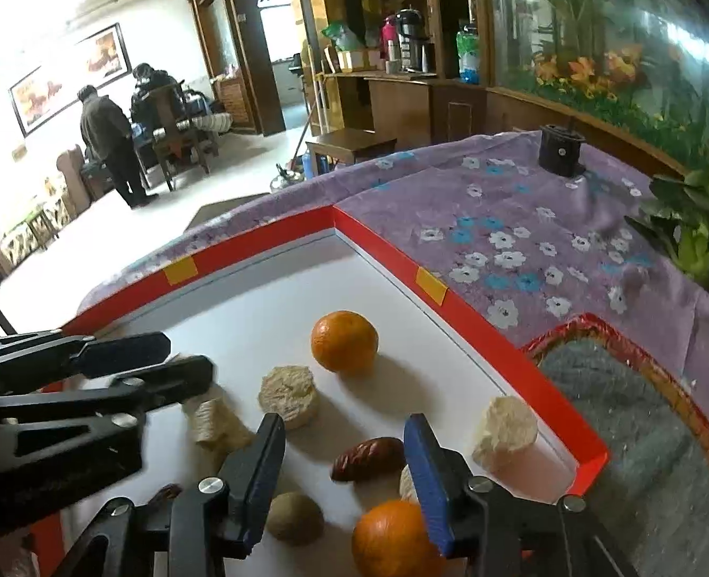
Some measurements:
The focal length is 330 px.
Quick one: the purple flowered cloth near (x=521, y=218) nearer the lens than the dark red date near (x=367, y=459)? Return JSON. -> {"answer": false}
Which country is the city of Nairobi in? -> Kenya.
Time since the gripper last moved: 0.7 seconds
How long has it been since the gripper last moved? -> 0.7 seconds.
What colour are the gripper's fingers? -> Mostly black.
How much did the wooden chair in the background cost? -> The photo can't tell me that.
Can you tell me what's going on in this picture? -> A gripper is held over a tray of fruit and pale chunks on a flowered cloth, with people and furniture in the room behind.
